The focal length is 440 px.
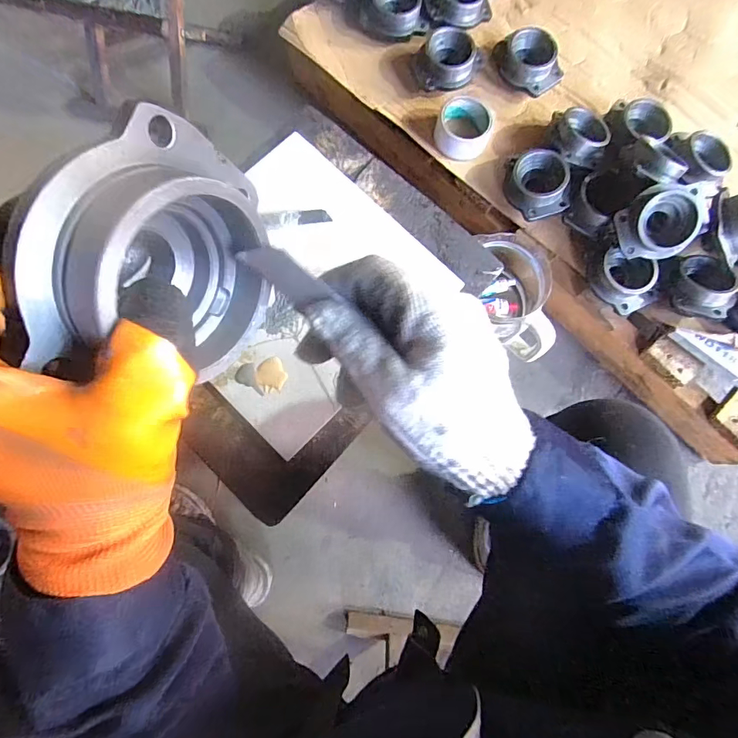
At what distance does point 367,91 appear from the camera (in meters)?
0.82

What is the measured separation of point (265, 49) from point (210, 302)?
1.04 meters

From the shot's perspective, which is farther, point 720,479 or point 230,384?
point 720,479

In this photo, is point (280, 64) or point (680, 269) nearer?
point (680, 269)

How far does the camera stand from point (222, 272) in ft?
0.70

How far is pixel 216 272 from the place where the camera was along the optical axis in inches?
8.38

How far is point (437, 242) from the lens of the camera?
0.58 m

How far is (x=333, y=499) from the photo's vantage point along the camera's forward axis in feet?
2.56

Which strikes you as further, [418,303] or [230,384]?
[230,384]

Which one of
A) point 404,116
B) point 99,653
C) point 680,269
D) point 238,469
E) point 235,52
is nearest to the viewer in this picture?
point 99,653

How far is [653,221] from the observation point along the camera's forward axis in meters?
0.70

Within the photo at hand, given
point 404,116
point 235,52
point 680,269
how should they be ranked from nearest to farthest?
point 680,269, point 404,116, point 235,52

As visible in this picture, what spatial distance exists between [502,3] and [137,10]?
26.72 inches

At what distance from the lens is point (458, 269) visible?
0.58 metres

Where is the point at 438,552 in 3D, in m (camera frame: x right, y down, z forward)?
(0.123, 0.322, 0.776)

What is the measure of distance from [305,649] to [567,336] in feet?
2.42

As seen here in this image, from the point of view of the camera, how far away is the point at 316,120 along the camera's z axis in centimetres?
60.8

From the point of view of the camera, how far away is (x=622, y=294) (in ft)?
2.39

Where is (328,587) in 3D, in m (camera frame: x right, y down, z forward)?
(-0.069, 0.374, 0.755)

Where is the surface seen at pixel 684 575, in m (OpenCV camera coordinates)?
(0.162, 0.106, 0.228)

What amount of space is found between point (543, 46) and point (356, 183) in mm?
509

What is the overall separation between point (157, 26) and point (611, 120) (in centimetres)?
77.7

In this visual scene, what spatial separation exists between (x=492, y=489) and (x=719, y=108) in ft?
3.50
